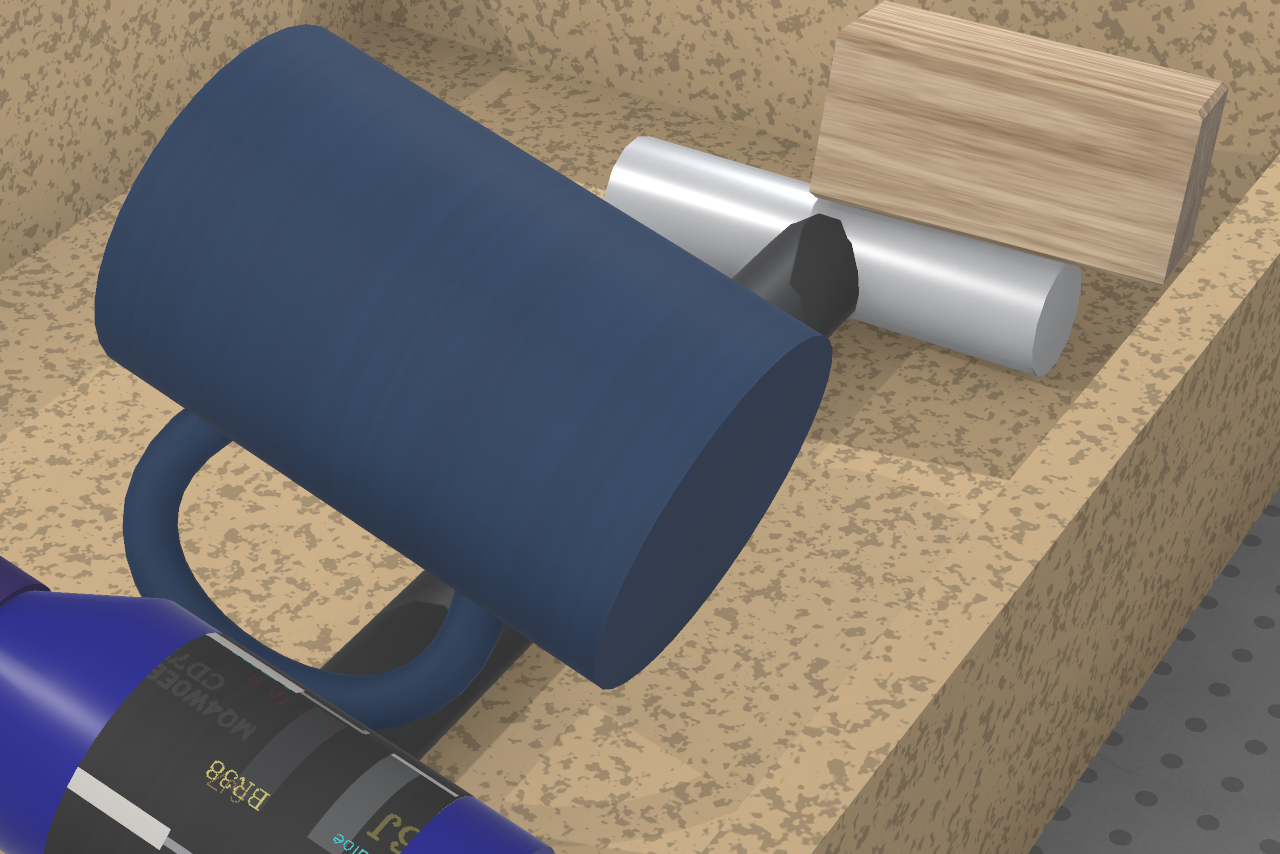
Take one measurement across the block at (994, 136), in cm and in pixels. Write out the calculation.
Physical size ≈ 8.6 cm
Edges: (826, 96), (1204, 187)
Apparent size = √((1204 − 826)² + (187 − 96)²) = 389 px
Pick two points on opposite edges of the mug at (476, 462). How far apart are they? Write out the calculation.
Physical size ≈ 12.3 cm
Edges: (110, 236), (703, 602)
Apparent size = √((703 − 110)² + (602 − 236)²) = 697 px
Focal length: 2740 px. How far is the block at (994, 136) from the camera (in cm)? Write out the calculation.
Distance = focal length × physical size / apparent size = 2740 × 8.6 / 389 = 60.6 cm
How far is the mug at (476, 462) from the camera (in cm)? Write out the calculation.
Distance = focal length × physical size / apparent size = 2740 × 12.3 / 697 = 48.4 cm
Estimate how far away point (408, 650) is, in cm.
49.7
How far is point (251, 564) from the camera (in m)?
0.56
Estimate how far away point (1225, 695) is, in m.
0.53
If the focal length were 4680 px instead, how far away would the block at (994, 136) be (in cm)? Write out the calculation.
Distance = focal length × physical size / apparent size = 4680 × 8.6 / 389 = 103.5 cm
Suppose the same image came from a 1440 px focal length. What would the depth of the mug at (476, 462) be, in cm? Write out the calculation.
Distance = focal length × physical size / apparent size = 1440 × 12.3 / 697 = 25.4 cm
